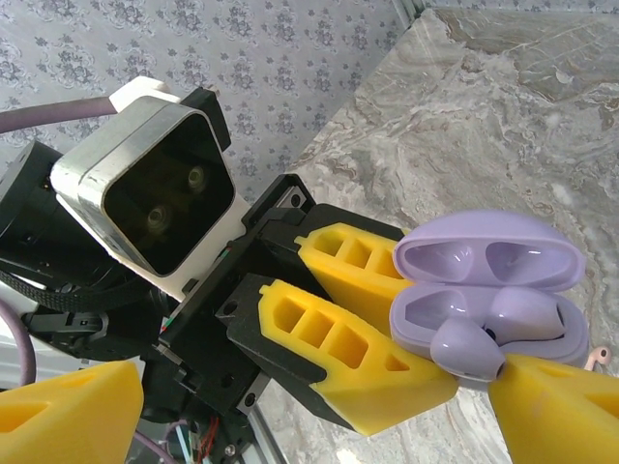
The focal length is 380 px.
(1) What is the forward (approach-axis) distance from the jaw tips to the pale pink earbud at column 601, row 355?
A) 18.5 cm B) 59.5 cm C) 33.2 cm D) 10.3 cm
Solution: A) 18.5 cm
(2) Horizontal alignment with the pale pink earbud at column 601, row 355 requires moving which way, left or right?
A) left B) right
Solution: B) right
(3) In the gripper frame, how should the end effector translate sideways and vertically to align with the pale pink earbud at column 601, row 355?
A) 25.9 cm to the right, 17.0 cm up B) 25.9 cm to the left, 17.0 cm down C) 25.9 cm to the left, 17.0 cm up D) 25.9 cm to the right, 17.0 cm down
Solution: D) 25.9 cm to the right, 17.0 cm down
